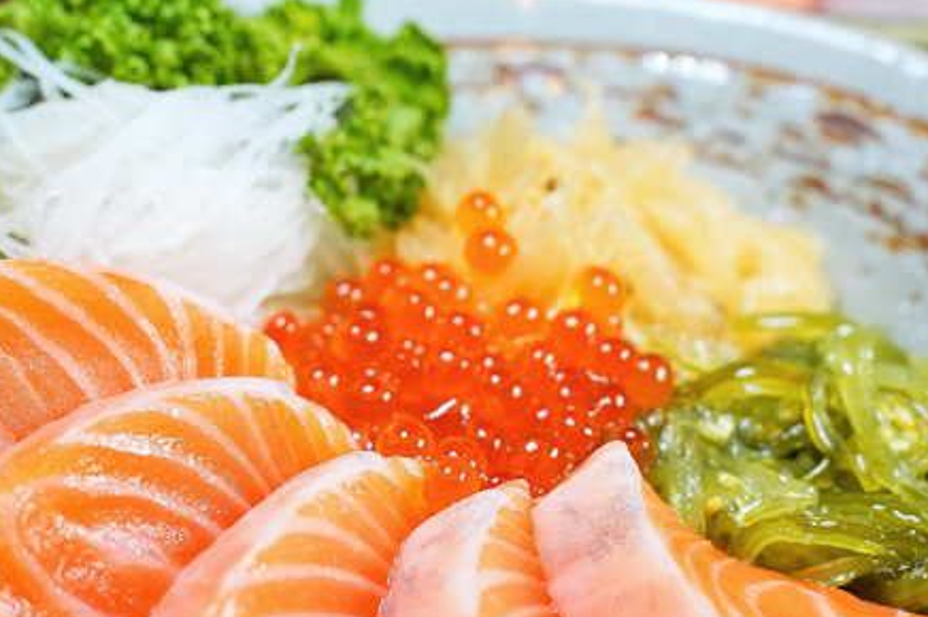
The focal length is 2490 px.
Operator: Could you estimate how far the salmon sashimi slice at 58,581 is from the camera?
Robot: 273 mm.
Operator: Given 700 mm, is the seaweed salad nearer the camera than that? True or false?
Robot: True.
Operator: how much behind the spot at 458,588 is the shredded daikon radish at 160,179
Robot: 71 mm.
